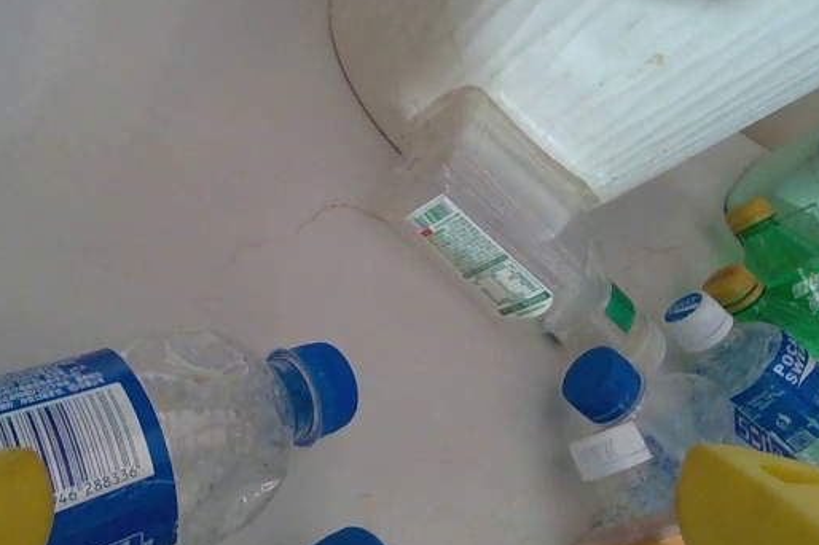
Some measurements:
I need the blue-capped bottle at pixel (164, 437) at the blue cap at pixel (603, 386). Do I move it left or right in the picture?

right

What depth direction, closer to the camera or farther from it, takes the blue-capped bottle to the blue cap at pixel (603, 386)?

farther

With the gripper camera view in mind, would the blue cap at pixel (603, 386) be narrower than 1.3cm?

No.

